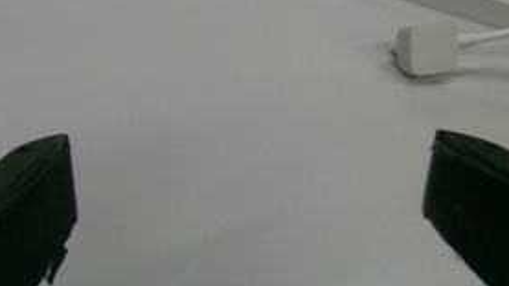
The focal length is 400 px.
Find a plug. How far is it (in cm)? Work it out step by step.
Pixel: (427, 41)
Opposite edges: (397, 54), (457, 44)
Span in the image = √((457 - 397)² + (54 - 44)²) = 61 px
Physical span ≈ 4.0 cm
Distance from the camera = focal length × physical span / span in the image = 400 × 4.0 / 61 = 26.2 cm
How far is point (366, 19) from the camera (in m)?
0.34
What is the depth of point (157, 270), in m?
0.16
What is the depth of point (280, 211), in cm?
19.0
